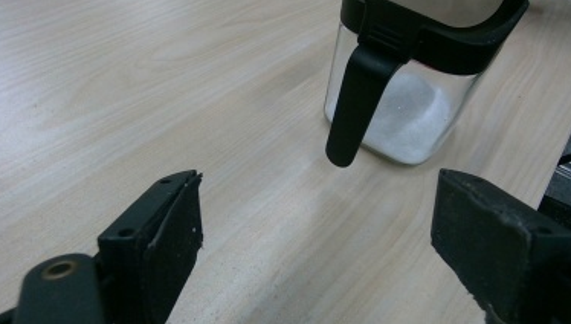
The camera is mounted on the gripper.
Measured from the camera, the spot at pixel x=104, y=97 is 21.9 centimeters away.
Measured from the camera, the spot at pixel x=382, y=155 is 19.9 centimeters away.
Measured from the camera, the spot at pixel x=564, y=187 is 96.3 centimeters away.
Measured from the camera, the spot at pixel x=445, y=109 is 16.1 centimeters away.
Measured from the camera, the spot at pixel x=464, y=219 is 8.4 centimeters away.
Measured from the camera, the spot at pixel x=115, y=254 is 6.5 centimeters away.
